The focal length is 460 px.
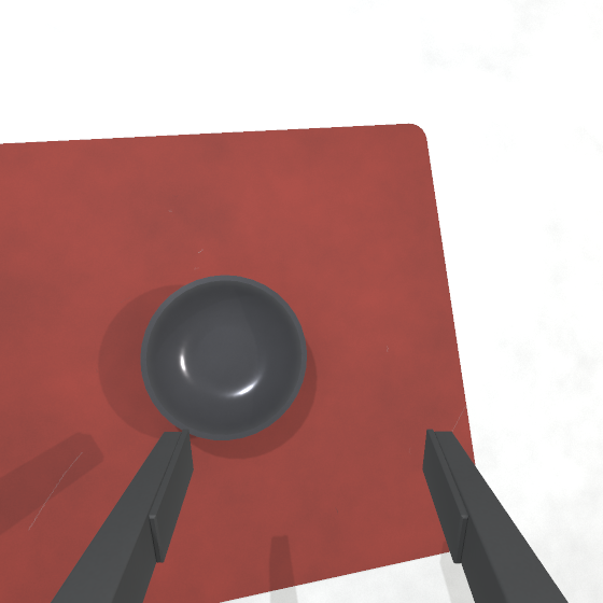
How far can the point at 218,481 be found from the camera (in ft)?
0.90

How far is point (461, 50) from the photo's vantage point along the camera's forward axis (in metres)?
0.33

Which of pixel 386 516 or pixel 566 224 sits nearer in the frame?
pixel 386 516

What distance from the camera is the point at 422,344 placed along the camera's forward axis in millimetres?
302

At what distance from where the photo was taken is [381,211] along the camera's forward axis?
30.6 centimetres

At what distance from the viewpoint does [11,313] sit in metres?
0.26

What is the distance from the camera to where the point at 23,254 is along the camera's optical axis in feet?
0.88

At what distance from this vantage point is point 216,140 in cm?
29.3

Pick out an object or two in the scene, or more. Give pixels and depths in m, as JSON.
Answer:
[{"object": "bowl", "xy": [223, 358], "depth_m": 0.277}]

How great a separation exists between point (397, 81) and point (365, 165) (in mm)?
67

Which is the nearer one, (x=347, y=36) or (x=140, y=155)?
(x=140, y=155)

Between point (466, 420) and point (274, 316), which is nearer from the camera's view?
point (274, 316)

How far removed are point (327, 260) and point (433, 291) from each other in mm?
75

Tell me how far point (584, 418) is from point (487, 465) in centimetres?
8.0

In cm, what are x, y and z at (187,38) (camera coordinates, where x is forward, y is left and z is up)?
(29.7, 7.4, 17.2)

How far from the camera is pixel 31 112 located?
278 millimetres

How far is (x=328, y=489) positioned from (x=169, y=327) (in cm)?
14.0

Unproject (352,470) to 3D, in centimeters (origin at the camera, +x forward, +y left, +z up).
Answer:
(28.8, -3.2, -10.6)
